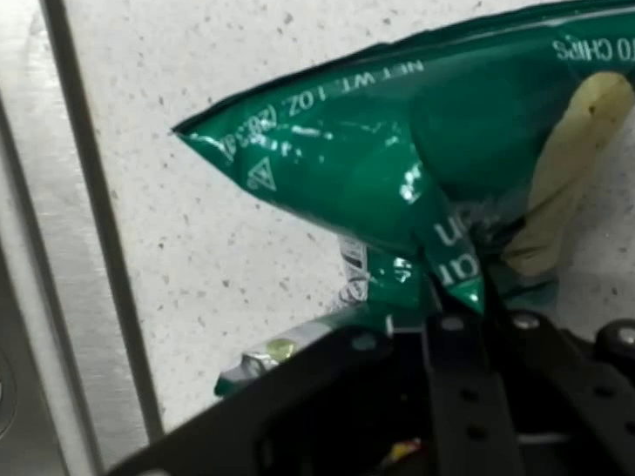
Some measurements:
Work out whether pixel (148,143) or pixel (172,415) is the more distant one.
Pixel (172,415).
What's nearer the camera in this picture, pixel (598,184) or pixel (263,395)?
Pixel (263,395).
Pixel (200,368) — depth? Answer in inches.
10 in.
